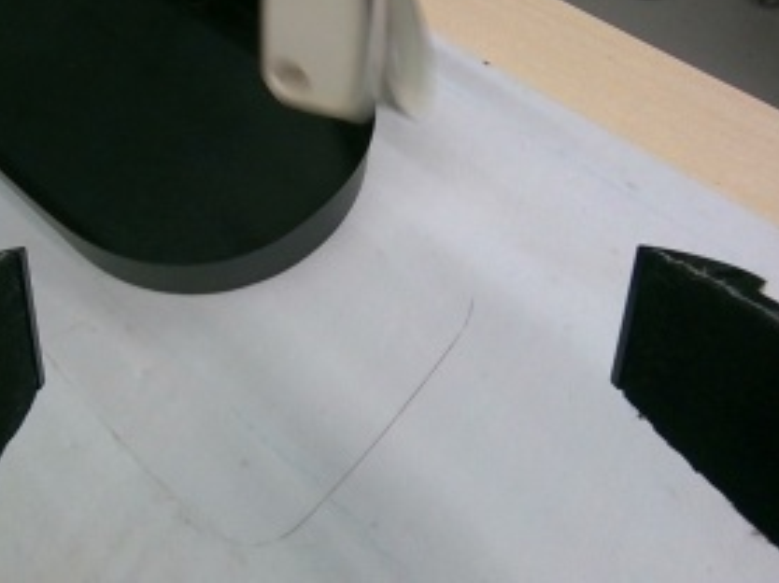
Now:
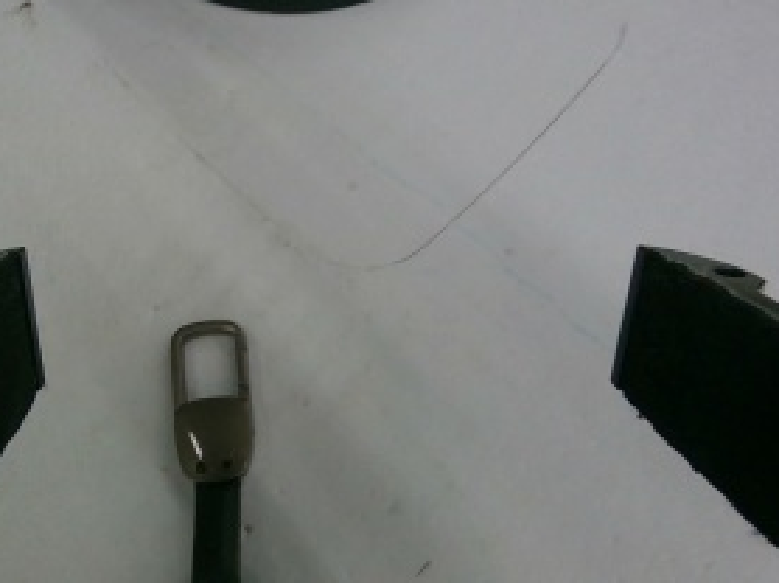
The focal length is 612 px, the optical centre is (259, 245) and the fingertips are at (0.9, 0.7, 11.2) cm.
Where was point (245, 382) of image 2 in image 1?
out of view
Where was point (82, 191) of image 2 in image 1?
[15, 473]
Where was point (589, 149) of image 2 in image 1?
[443, 423]
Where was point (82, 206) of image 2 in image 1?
[15, 487]
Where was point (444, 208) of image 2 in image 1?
[321, 484]
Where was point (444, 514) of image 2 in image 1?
out of view
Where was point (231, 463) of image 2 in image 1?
out of view
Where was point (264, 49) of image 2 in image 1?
[174, 329]
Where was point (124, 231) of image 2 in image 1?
[50, 511]
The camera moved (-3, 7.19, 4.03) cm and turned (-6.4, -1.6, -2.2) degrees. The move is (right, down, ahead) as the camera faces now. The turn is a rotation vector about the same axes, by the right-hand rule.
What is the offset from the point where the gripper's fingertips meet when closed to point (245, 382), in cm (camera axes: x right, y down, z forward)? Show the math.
Match in image 1: out of view, so can't triangulate
Depth by eye: about 16.3 cm
Right of the camera = (x - centre x) * depth / focal length = (245 - 259) * 16.3 / 612 = -0.4 cm
Down from the camera = (y - centre y) * depth / focal length = (382 - 245) * 16.3 / 612 = 3.6 cm
From the fingertips = (right, down, depth) - fingertips = (-0.4, 3.6, 16.3) - (0.9, 0.7, 11.2) = (-1.3, 2.9, 5.1) cm
Would the fingertips close on that exact spot? no
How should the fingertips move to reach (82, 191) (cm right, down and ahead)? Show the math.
Match in image 1: (15, 473)
Lens distortion: small
Corrected for the turn = (15, 473) rotated by (6.4, 1.6, 2.2) degrees = (35, 387)
Shift in y = 387 - 191 = 196 px
Pixels from centre = 387 - 245 = 142 px
Depth = (focal length * move down - pixels from centre * move ahead) / shift = (612 * 7.19 - 142 * 4.03) / 196 = (4400.28 - 572.26) / 196 = 3828.02 / 196 = 19.5 cm
Right of the camera = (x - centre x) * depth / focal length = (82 - 259) * 19.5 / 612 = -5.6 cm
Down from the camera = (y - centre y) * depth / focal length = (191 - 245) * 19.5 / 612 = -1.7 cm
From the fingertips = (right, down, depth) - fingertips = (-5.6, -1.7, 19.5) - (0.9, 0.7, 11.2) = (-6.5, -2.4, 8.3) cm
Would the fingertips close on that exact spot? no
